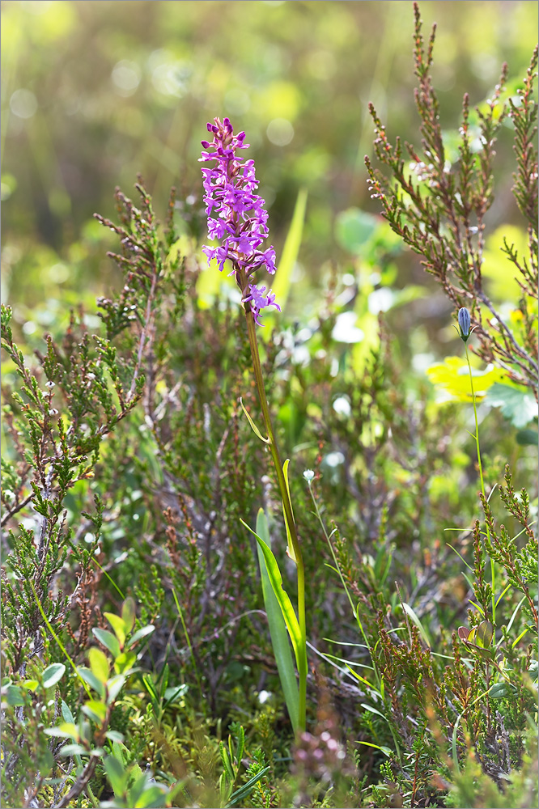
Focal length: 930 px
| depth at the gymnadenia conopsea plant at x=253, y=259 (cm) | 47.3 |
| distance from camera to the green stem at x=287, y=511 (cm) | 48.8 |
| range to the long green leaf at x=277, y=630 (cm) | 53.1 |
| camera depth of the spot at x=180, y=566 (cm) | 60.1 |
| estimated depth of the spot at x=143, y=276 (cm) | 60.9 |
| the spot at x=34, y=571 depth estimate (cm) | 52.7 |
